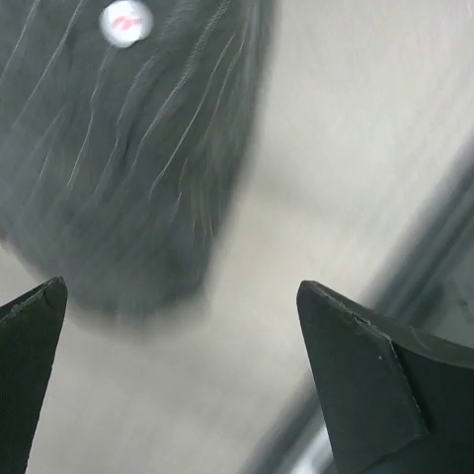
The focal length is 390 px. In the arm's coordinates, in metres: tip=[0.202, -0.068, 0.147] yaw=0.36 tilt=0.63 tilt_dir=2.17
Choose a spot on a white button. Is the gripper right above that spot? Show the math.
White button: at (124, 22)
Going straight down, the gripper lands at: (219, 213)
Offset right in the picture ≈ -0.064 m
Offset up in the picture ≈ 0.127 m
Picture right, in the arm's axes = (cos(yaw), sin(yaw)) = (cos(0.36), sin(0.36)) = (0.936, 0.352)
Picture up, in the arm's axes = (-sin(yaw), cos(yaw)) = (-0.352, 0.936)
Move = offset right × picture right + offset up × picture up = -0.064 × (0.936, 0.352) + 0.127 × (-0.352, 0.936) = (-0.105, 0.096) m
Goal = tip + move = (0.202, -0.068) + (-0.105, 0.096) = (0.097, 0.028) m
Length of the move = √((-0.105)² + 0.096²) = 0.142 m
Lined up (within 0.02 m)? 0.142 ≥ 0.02, so no
